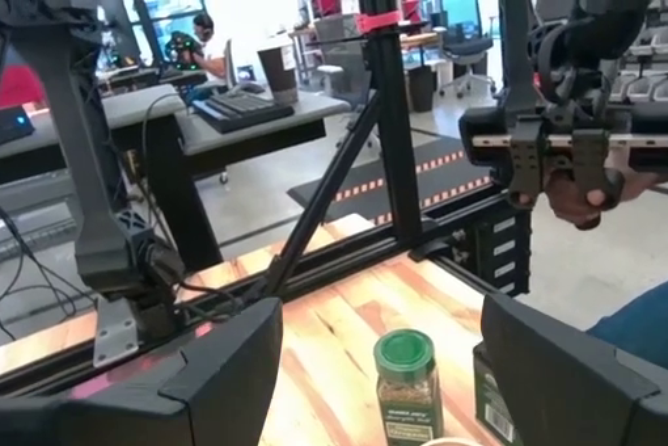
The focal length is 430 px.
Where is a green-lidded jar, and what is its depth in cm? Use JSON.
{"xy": [405, 353], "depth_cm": 30.6}
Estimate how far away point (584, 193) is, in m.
0.33
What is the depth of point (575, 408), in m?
0.07
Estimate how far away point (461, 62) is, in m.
4.05
